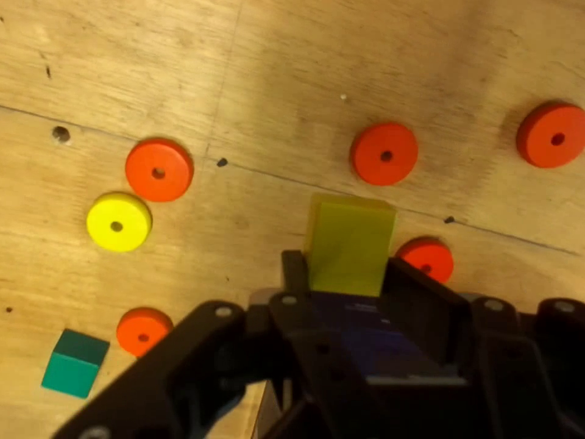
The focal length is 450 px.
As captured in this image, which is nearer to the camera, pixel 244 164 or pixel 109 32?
pixel 109 32

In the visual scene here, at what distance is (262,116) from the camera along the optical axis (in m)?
0.246

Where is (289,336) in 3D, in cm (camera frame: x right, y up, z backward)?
(-0.1, -2.7, -10.3)

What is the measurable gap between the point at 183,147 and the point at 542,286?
0.257m

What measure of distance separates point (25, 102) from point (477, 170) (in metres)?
0.257

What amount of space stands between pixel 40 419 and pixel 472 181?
14.08 inches

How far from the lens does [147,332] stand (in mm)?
295

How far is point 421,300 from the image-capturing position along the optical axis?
0.445 feet

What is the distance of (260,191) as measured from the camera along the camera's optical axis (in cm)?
26.6

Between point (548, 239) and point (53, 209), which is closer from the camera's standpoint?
point (53, 209)

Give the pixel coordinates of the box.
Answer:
[379, 341]

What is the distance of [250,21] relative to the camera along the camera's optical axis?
22.3cm

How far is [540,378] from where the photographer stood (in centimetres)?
9.1

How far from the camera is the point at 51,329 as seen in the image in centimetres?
29.9

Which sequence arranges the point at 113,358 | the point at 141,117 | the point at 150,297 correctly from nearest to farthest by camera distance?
the point at 141,117 < the point at 150,297 < the point at 113,358

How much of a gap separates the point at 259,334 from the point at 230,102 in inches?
6.14

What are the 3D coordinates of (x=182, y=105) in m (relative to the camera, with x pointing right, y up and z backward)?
(-0.060, 0.062, -0.239)

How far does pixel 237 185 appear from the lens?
0.263 metres
